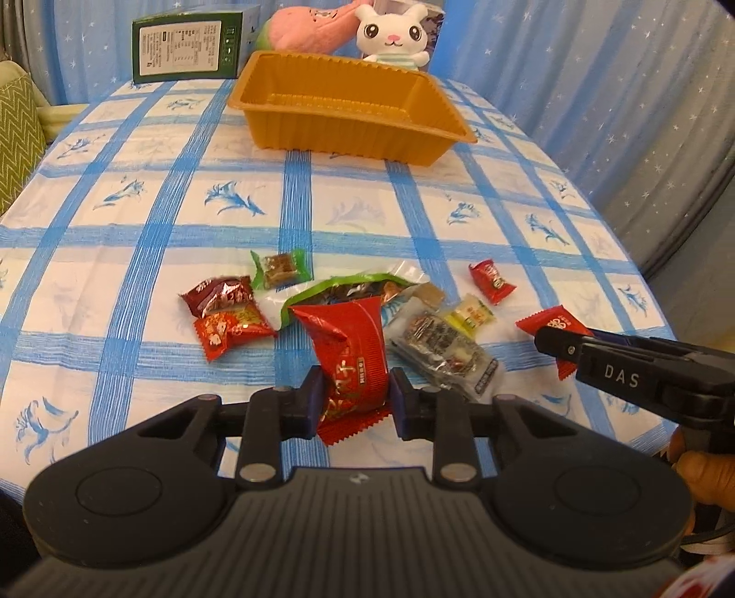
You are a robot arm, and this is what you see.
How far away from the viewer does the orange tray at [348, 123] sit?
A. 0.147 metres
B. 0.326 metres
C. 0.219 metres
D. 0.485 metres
B
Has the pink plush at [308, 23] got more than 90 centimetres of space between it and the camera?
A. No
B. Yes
A
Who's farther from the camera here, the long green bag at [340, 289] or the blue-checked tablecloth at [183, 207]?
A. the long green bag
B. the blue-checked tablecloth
B
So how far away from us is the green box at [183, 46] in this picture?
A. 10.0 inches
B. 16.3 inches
B
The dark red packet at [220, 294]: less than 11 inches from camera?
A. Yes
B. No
A
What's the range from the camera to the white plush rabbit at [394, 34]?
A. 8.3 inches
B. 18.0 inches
B
